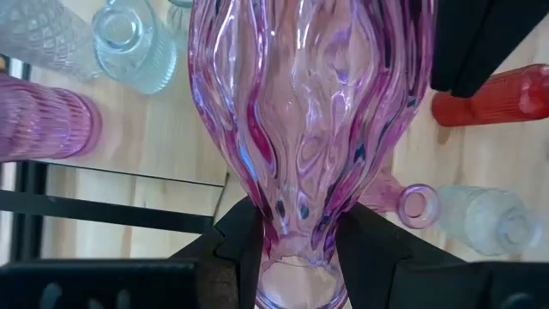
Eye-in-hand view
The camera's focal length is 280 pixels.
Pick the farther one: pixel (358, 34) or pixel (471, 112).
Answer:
Pixel (471, 112), by depth.
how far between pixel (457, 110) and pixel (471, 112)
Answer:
Just about 1.8 cm.
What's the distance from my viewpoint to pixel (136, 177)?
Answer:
Maybe 32.0 cm.
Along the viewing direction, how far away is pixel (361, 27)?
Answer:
It's about 6.8 cm away.
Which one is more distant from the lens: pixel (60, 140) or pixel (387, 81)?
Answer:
Pixel (60, 140) is deeper.
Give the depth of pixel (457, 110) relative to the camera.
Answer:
Around 31.6 cm.
